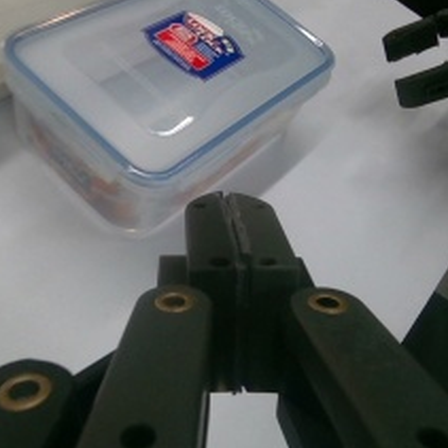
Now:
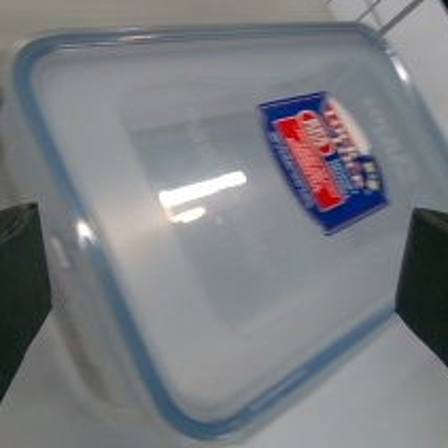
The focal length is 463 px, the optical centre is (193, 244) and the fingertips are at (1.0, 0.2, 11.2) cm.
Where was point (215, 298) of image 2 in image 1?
[146, 124]
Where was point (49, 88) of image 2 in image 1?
[27, 55]
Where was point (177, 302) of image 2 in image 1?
[126, 130]
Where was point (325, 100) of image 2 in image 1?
[186, 14]
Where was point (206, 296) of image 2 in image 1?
[141, 124]
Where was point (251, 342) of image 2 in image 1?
[174, 139]
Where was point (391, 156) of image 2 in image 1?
[241, 31]
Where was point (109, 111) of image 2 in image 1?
[60, 56]
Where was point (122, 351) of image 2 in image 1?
[104, 155]
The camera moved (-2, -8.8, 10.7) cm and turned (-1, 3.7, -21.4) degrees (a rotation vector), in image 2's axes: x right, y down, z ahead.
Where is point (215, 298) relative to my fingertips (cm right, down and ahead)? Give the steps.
In image 1: (146, 124)
Lens distortion: small
Corrected for the turn = (146, 124) rotated by (1, -3.7, 21.4) degrees = (165, 100)
Parallax in y = 100 - 298 = -198 px
Pixels from centre = 100 - 244 = -144 px
Depth = (focal length * move down - pixels from centre * move ahead) / parallax = (463 * (-8.8) - (-144) * 10.7) / (-198) = (-4074.4 - (-1540.8)) / (-198) = -2533.6 / (-198) = 12.8 cm
Right of the camera = (x - centre x) * depth / focal length = (215 - 193) * 12.8 / 463 = 0.6 cm
Down from the camera = (y - centre y) * depth / focal length = (298 - 244) * 12.8 / 463 = 1.5 cm
Offset = (right, down, depth) - fingertips = (0.6, 1.5, 12.8) - (1.0, 0.2, 11.2) = (-0.4, 1.3, 1.6) cm
Between the fingers? maybe
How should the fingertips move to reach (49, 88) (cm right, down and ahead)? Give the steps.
In image 1: (27, 55)
Lens distortion: small
Corrected for the turn = (27, 55) rotated by (1, -3.7, 21.4) degrees = (77, -13)
Parallax in y = -13 - 88 = -101 px
Pixels from centre = -13 - 244 = -257 px
Depth = (focal length * move down - pixels from centre * move ahead) / parallax = (463 * (-8.8) - (-257) * 10.7) / (-101) = (-4074.4 - (-2749.9)) / (-101) = -1324.5 / (-101) = 13.1 cm
Right of the camera = (x - centre x) * depth / focal length = (49 - 193) * 13.1 / 463 = -4.1 cm
Down from the camera = (y - centre y) * depth / focal length = (88 - 244) * 13.1 / 463 = -4.4 cm
Offset = (right, down, depth) - fingertips = (-4.1, -4.4, 13.1) - (1.0, 0.2, 11.2) = (-5.1, -4.6, 1.9) cm
Between the fingers? no
